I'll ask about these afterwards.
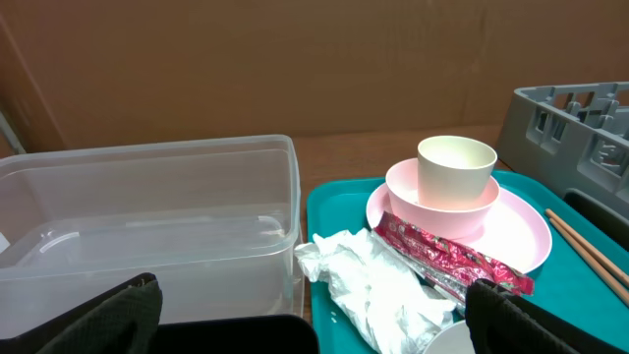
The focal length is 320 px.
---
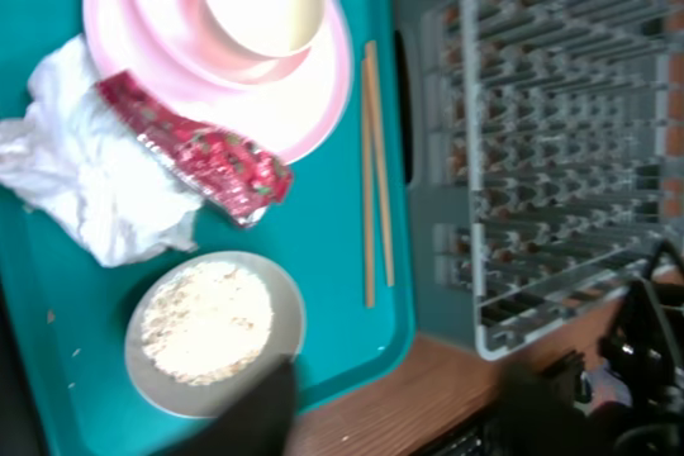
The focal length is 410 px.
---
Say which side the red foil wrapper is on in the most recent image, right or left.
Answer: left
